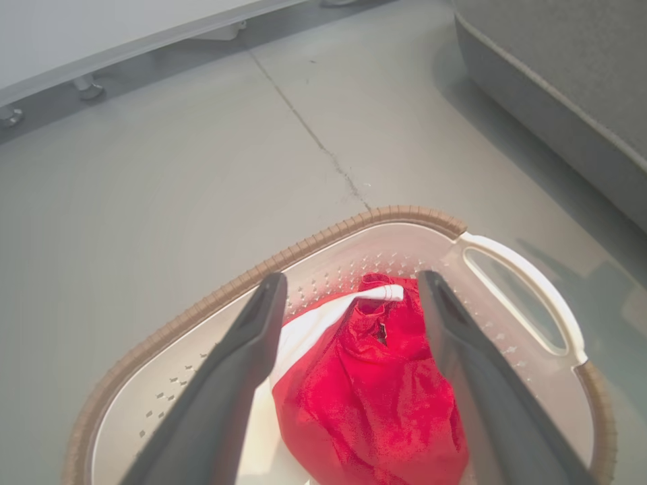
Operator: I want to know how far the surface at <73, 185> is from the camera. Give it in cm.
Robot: 46.0
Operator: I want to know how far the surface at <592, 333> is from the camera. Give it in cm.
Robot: 33.9
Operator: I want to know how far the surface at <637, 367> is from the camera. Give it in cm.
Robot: 31.8
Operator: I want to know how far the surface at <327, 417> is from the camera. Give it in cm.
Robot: 27.2
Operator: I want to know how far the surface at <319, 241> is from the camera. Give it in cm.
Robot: 23.8
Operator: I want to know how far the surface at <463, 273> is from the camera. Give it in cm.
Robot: 25.4
